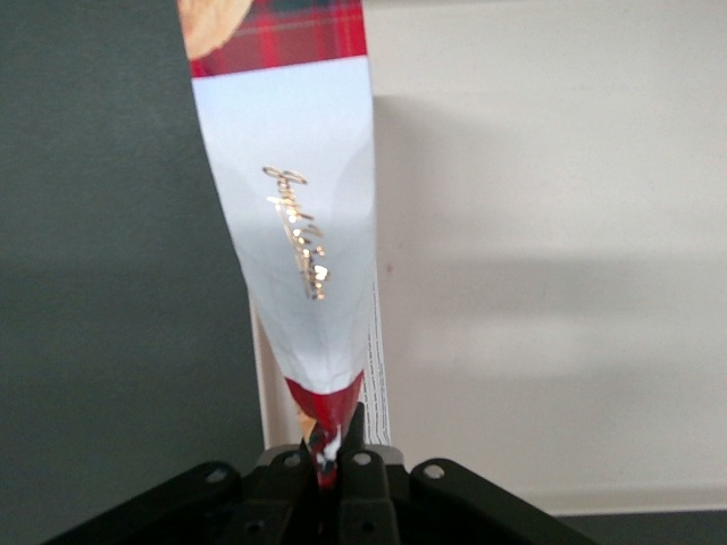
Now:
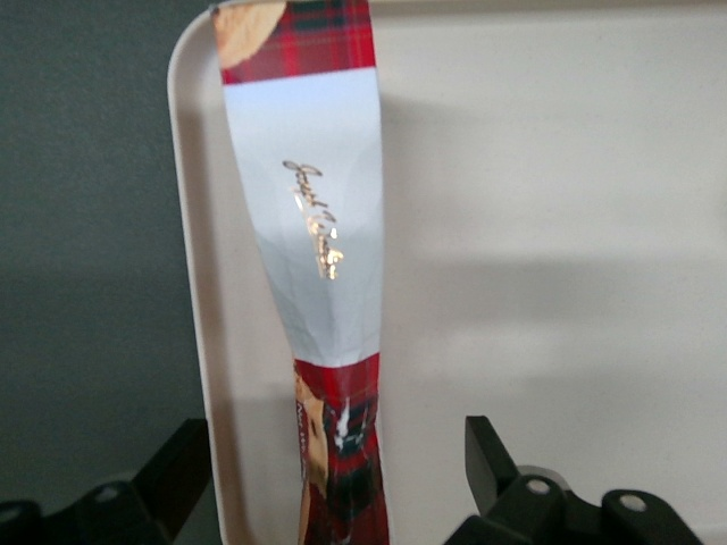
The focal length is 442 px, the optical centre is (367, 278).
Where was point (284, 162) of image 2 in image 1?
moved
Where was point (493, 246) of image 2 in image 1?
[519, 212]
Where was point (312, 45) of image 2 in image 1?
moved
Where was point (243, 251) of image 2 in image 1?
hidden
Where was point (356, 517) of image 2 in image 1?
moved
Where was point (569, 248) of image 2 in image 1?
[592, 213]
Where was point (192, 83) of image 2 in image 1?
hidden
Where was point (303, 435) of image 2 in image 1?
moved
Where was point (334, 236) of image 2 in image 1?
moved
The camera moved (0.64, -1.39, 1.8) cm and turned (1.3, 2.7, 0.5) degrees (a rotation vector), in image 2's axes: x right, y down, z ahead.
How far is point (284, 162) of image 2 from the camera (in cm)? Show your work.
In image 1: it moved, so can't triangulate
Estimated depth: about 10.4 cm
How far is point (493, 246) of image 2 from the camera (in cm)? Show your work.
In image 1: (519, 212)
Lens distortion: small
With the camera's turn undone = (519, 212) rotated by (-1.3, -2.7, -0.5) degrees = (495, 222)
Shift in y = 222 - 246 = -24 px
Pixels from centre = 222 - 278 = -56 px
Depth = (focal length * move down - pixels from centre * move ahead) / shift = (442 * (-1.39) - (-56) * 1.8) / (-24) = (-614.38 - (-100.8)) / (-24) = -513.58 / (-24) = 21.4 cm
